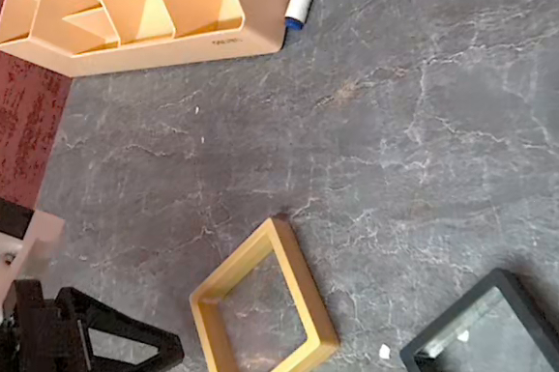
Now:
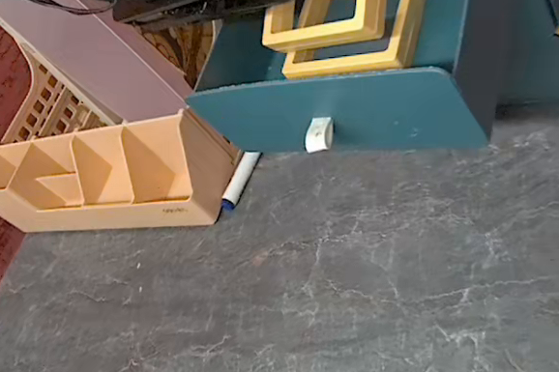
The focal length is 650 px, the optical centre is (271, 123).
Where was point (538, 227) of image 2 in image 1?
out of view
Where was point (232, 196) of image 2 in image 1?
[297, 14]
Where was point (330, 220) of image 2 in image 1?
[436, 32]
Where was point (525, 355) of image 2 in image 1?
out of view
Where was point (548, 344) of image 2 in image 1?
out of view
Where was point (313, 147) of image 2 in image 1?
out of view
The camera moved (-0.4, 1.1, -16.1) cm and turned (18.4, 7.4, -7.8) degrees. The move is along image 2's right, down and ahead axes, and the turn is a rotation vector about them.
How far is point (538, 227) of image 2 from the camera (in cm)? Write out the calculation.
In image 1: out of view, so can't triangulate
Estimated depth ~ 46.6 cm
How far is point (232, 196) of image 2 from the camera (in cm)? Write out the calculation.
In image 1: (297, 14)
Lens distortion: small, but non-square pixels can throw off triangulation
Estimated depth ~ 64.6 cm
